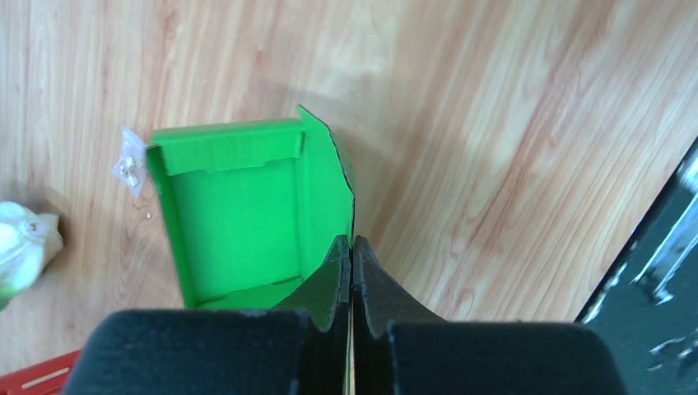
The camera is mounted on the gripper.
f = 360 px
### Are the camera and the point at (448,180) separated by more than 10 centimetres?
[a] Yes
[b] No
[a] Yes

### If you measured from the camera, how much farther would the point at (44,73) be than the point at (555,29)?
[a] 12 centimetres
[b] 21 centimetres
[b] 21 centimetres

### is the point at (635,201) closer than 7.3 centimetres to the camera
[a] Yes
[b] No
[b] No

### From the camera, how far is the point at (229,146)?
[a] 60 centimetres
[b] 19 centimetres
[c] 34 centimetres
[b] 19 centimetres

### Let me know the depth of the point at (174,124).
[a] 15 centimetres
[b] 7 centimetres
[c] 67 centimetres
[d] 31 centimetres
[d] 31 centimetres

